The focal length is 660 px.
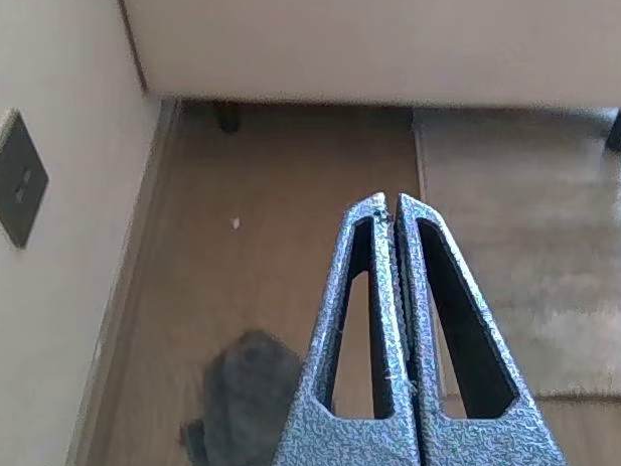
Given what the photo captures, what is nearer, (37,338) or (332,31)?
(37,338)

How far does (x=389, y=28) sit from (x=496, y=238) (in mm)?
340

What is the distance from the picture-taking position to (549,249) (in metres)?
0.948

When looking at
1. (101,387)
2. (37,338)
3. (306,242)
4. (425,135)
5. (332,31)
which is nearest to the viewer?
(37,338)

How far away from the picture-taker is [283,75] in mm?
904

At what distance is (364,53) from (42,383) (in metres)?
0.558

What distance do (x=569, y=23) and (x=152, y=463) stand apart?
0.740m

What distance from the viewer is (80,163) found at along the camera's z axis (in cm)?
70.2

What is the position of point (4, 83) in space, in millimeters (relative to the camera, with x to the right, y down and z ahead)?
(-243, -119, 534)

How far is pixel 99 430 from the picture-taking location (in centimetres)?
73.3

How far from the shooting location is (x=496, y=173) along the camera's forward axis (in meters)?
1.041

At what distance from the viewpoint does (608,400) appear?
0.805 meters

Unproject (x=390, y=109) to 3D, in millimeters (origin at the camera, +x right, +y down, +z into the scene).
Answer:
(137, -213, 1141)

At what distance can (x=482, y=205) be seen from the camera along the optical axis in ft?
3.274

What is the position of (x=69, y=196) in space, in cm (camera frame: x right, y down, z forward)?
(-24.4, -3.6, 67.8)

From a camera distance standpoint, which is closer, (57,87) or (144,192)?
(57,87)

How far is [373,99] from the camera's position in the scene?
930 millimetres

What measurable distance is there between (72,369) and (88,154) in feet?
0.762

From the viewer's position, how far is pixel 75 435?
2.300 ft

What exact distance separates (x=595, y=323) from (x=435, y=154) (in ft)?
1.202

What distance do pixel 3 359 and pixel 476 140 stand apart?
2.622 feet

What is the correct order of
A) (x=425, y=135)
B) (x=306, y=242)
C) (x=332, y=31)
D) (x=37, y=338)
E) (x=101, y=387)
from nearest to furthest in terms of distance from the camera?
(x=37, y=338) → (x=101, y=387) → (x=332, y=31) → (x=306, y=242) → (x=425, y=135)
